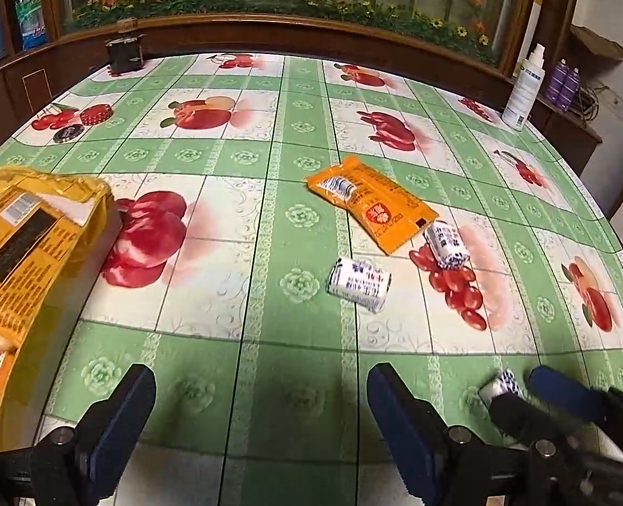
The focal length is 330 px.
Tell me how far it is between the yellow snack bag @ (x=9, y=250) and the green fruit-print tablecloth @ (x=277, y=367). Around 154 millimetres.
How far apart are point (x=450, y=199) and point (x=265, y=196) in real space, point to point? Around 164 millimetres.
Tell me if point (x=29, y=41) is farther away than the yellow snack bag @ (x=9, y=250). Return a boolean. True
